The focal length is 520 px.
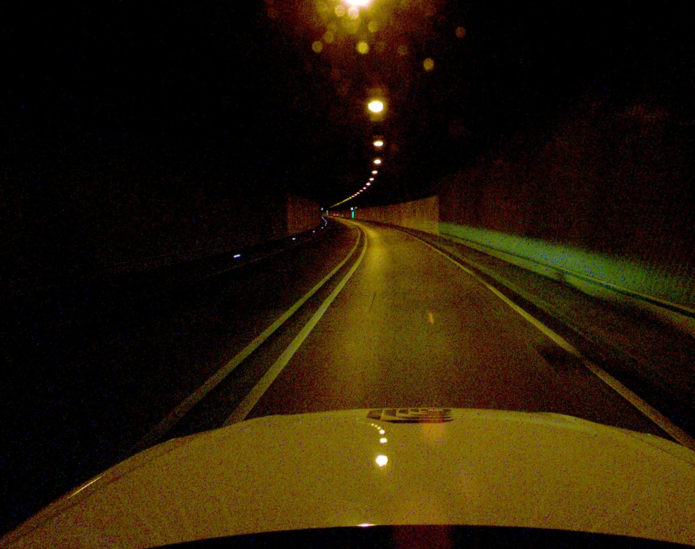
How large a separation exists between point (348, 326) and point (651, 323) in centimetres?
387

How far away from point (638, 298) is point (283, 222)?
2555 cm

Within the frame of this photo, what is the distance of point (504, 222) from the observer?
49.8 feet

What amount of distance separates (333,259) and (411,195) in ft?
106

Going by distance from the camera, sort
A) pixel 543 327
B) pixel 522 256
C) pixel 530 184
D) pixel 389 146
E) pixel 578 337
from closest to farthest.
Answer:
pixel 578 337 < pixel 543 327 < pixel 530 184 < pixel 522 256 < pixel 389 146

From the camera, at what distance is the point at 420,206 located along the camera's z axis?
4311 centimetres

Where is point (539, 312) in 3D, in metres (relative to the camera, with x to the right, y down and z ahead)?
(2.93, 0.59, 7.79)

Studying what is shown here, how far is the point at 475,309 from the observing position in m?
8.06

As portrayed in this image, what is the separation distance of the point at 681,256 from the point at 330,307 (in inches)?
206

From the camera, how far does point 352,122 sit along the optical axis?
18.5 meters

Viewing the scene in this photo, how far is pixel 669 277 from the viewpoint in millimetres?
5844

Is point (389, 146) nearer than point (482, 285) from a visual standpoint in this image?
No

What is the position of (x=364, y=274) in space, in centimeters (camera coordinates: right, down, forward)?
(42, 0, 1335)

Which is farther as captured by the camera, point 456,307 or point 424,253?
point 424,253

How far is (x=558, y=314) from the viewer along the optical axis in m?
7.26

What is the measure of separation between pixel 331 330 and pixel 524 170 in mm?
8174

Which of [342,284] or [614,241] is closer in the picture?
[614,241]

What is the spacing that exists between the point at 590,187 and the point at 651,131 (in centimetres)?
223

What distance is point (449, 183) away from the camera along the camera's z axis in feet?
90.6

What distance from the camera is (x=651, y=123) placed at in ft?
20.0

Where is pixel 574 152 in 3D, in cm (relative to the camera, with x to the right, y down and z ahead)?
(416, -219, 897)

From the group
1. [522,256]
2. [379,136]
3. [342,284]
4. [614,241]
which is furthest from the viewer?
[379,136]

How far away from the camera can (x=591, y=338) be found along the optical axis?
19.5 feet
